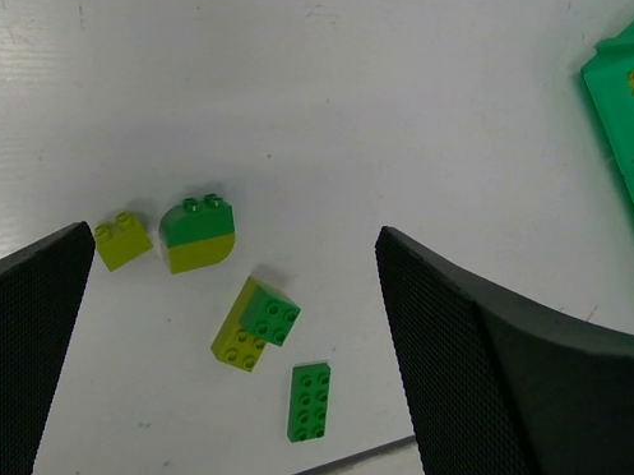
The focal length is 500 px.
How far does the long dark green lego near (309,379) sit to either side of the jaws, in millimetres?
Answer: right 52 mm
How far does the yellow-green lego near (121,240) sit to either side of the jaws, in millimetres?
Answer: left 78 mm
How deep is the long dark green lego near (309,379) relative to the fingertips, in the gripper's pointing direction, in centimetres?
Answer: ~4.9 cm
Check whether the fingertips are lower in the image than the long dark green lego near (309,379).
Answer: no
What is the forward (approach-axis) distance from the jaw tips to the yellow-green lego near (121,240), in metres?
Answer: ~0.087 m
